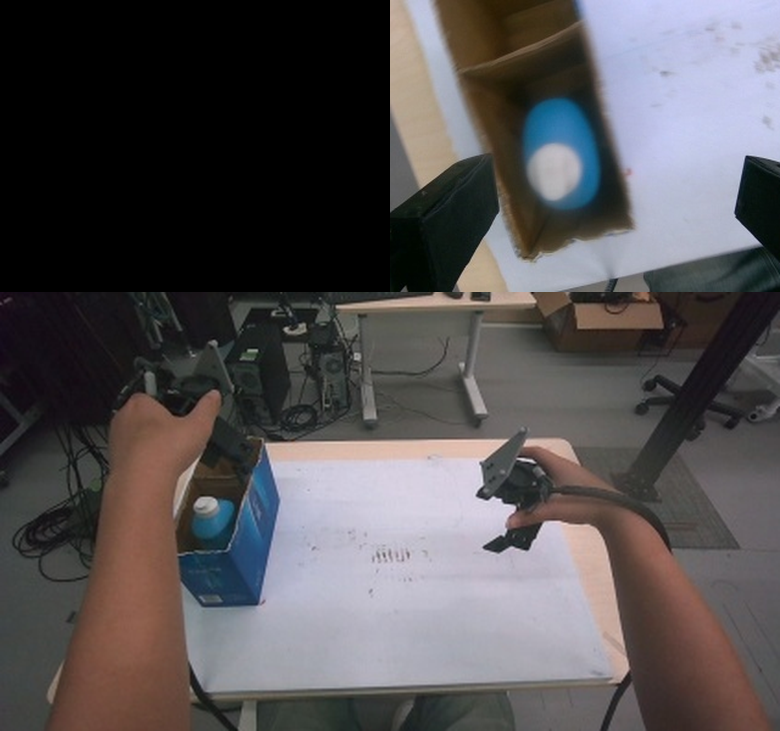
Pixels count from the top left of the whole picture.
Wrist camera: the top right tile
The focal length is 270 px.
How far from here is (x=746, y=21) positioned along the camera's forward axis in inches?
12.59

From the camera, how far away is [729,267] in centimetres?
48.2

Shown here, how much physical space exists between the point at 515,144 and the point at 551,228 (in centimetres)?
8.7

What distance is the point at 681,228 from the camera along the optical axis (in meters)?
0.36

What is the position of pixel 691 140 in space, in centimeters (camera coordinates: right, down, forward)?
(13.9, -0.7, 34.3)

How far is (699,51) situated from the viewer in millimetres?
329

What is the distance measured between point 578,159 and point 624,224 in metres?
0.06

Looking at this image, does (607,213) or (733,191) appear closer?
(607,213)

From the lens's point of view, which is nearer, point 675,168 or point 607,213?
point 607,213

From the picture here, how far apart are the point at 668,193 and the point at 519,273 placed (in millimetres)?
246

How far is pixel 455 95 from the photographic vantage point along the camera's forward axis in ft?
1.21

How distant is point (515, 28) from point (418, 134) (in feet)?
0.70

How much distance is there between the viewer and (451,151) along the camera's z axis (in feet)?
1.28

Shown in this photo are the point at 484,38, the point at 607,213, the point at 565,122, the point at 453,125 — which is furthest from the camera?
the point at 453,125

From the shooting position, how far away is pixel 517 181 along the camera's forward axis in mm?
238

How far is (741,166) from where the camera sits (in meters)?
0.34

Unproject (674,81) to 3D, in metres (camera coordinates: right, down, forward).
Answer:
(0.114, -0.083, 0.336)

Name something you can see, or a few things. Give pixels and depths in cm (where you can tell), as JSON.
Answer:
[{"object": "bottle", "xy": [560, 153], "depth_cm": 17.7}, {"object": "box", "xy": [515, 73]}]
